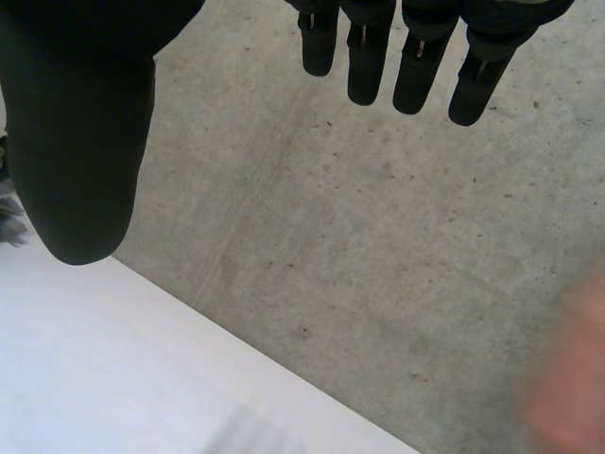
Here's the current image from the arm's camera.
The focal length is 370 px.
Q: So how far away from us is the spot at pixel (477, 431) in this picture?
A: 60.4 cm
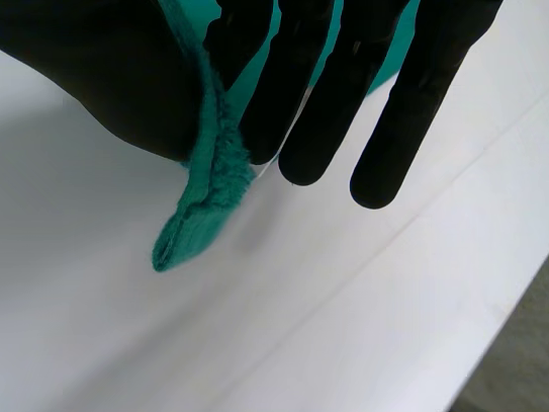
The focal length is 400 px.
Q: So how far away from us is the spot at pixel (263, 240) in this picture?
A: 22.5 cm
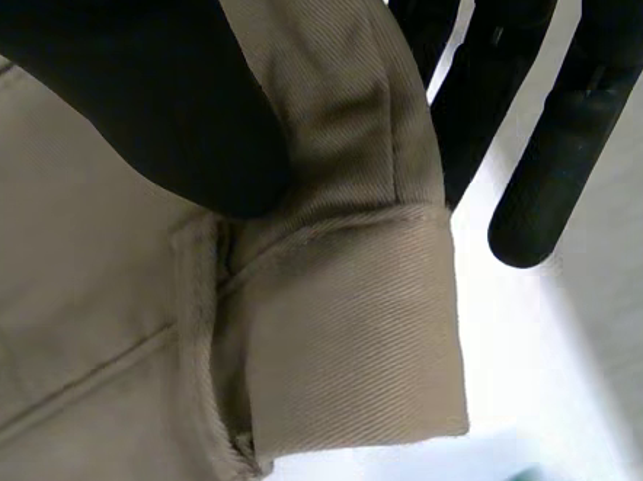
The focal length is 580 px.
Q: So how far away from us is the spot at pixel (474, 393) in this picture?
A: 42.0 cm
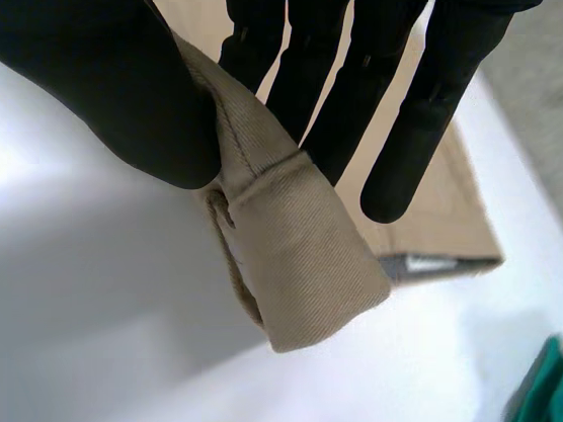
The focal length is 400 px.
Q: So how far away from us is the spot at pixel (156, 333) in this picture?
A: 18.0 cm
